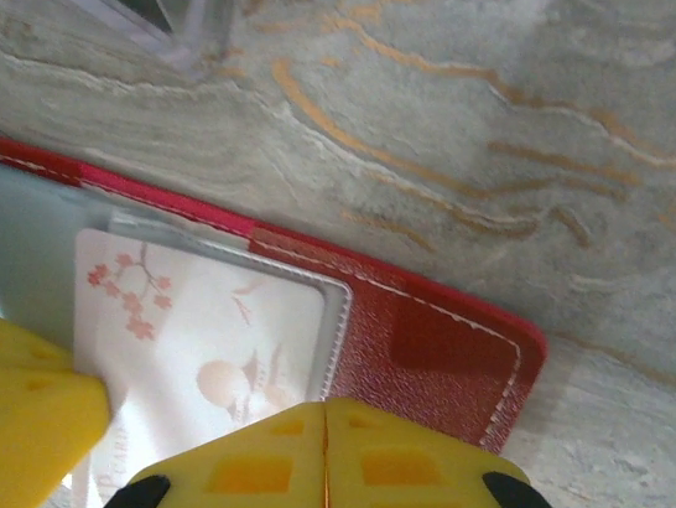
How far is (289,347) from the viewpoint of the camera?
0.333ft

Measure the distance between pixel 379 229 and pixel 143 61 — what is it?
0.185 ft

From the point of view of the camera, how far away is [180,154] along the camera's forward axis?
9.7 centimetres

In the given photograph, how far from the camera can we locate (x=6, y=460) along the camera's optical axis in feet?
0.296

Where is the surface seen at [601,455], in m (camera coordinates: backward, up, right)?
(-0.093, -0.038, 0.050)

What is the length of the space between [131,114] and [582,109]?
83 mm

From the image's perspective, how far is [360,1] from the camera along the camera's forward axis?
2.99 inches

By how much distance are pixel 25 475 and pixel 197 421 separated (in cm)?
3.5

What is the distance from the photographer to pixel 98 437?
0.377 ft

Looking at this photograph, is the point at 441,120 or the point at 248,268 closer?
the point at 441,120

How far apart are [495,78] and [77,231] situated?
0.309 ft

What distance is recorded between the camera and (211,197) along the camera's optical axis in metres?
0.098

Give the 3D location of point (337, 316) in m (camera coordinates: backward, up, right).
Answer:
(-0.097, -0.012, 0.000)

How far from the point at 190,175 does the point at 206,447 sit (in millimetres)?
53

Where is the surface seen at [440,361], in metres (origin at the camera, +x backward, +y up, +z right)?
(-0.094, -0.020, 0.019)

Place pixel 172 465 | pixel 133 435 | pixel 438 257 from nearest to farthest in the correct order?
pixel 172 465 < pixel 438 257 < pixel 133 435

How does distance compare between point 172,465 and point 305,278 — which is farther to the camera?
point 305,278

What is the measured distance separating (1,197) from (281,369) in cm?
8.0

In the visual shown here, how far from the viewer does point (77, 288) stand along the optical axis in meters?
0.111

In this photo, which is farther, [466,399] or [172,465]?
[466,399]

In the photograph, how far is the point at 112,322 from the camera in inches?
4.40

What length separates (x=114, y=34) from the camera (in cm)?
9.1

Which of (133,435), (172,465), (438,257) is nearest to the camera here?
(172,465)
